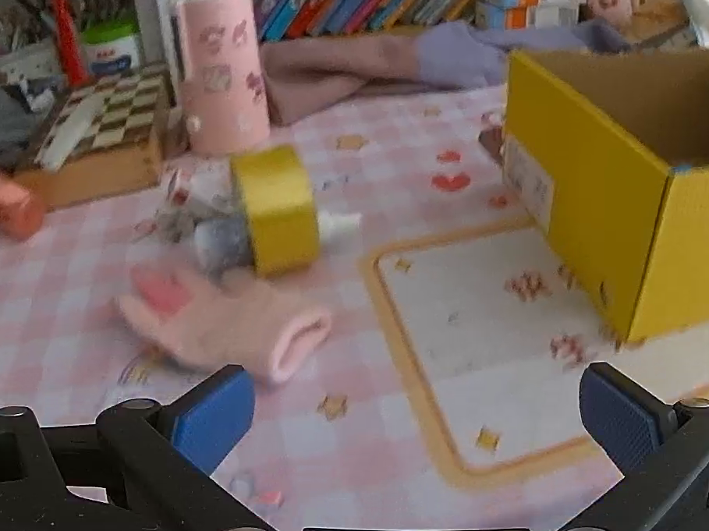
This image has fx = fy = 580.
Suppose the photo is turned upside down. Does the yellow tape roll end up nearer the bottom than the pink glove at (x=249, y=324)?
yes
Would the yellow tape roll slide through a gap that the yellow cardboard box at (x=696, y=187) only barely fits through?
yes
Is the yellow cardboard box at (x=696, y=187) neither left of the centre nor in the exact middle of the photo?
yes
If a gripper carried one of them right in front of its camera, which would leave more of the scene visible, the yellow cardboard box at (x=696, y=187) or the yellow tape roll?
the yellow tape roll
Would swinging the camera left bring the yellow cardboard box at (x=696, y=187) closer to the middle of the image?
no
